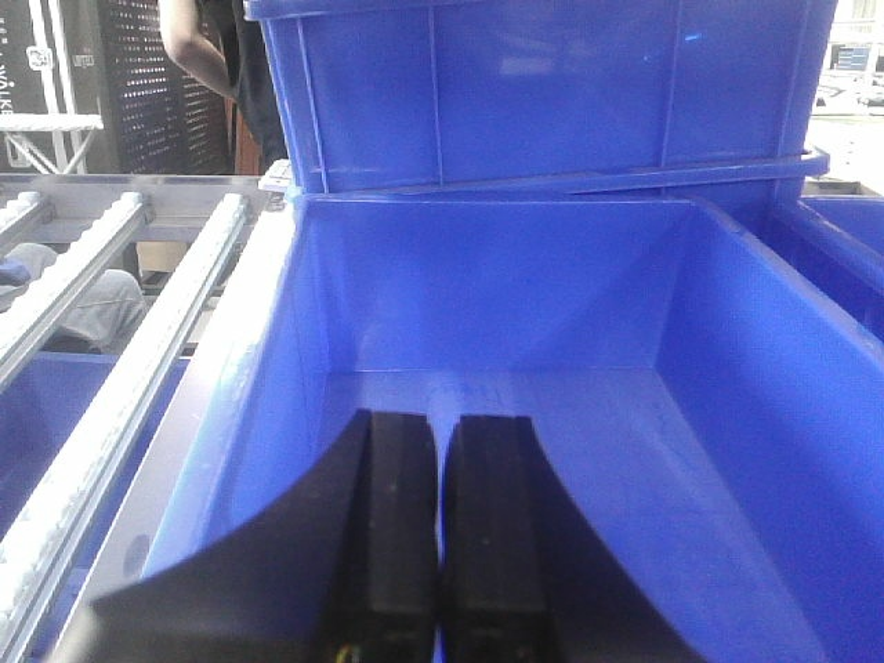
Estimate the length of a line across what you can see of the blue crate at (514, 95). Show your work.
Actual size ≈ 43.9 cm
Edge pixels: (278, 95), (814, 95)
Size in pixels = 814 - 278 = 536 px
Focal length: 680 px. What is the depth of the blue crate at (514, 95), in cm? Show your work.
Depth = focal length * actual size / size in pixels = 680 * 43.9 / 536 = 55.7 cm
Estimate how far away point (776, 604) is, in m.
0.42
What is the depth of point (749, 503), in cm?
47.8
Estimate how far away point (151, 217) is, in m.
1.03
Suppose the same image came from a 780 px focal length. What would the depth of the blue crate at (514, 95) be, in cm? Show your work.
Depth = focal length * actual size / size in pixels = 780 * 43.9 / 536 = 63.9 cm
